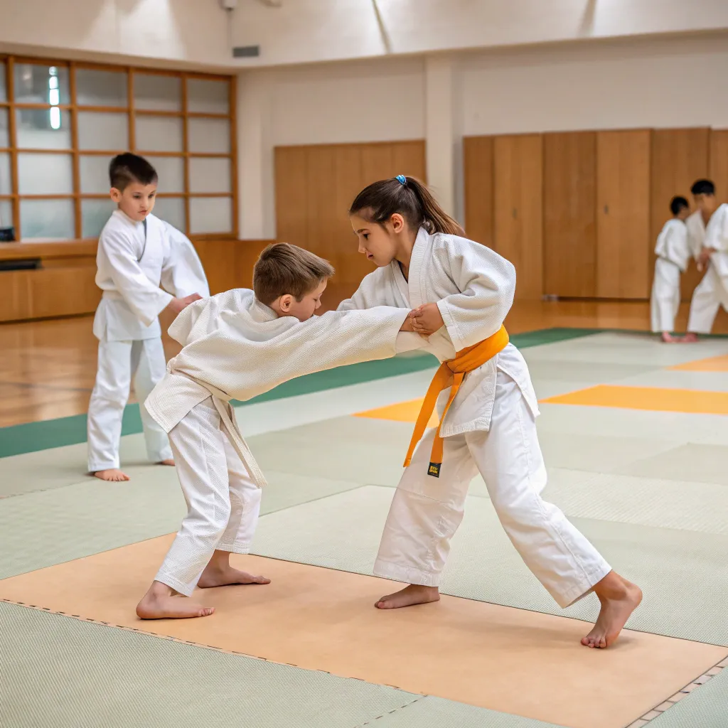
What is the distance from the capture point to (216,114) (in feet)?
51.5

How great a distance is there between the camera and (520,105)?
1405 cm

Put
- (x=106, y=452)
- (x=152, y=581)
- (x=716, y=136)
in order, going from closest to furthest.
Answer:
(x=152, y=581) → (x=106, y=452) → (x=716, y=136)

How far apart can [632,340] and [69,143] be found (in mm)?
7970

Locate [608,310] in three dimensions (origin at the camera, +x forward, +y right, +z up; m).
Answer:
(12.76, 2.92, 0.64)

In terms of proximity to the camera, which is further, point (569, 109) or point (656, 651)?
point (569, 109)

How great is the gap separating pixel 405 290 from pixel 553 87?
11.7m

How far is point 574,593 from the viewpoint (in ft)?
8.56

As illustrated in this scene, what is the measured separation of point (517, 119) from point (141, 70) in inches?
202

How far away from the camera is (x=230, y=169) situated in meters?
16.2

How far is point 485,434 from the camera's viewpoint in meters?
2.74

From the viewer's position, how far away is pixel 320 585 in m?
3.12

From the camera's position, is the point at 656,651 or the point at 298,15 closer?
the point at 656,651

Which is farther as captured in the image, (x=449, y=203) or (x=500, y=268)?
(x=449, y=203)

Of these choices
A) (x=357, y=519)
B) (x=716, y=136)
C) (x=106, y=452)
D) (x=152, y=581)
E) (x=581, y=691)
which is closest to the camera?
(x=581, y=691)

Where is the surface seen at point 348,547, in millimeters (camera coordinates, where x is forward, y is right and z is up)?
(3520, -50, -605)

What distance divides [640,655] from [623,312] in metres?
10.4

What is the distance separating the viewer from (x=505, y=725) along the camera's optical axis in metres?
2.15

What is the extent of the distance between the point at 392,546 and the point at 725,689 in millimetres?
942

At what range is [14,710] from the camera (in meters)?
2.26

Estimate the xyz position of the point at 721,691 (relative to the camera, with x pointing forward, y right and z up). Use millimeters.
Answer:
(2322, 776, -711)

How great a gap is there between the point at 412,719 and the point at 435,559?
0.77 m

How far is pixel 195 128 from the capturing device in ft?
50.8
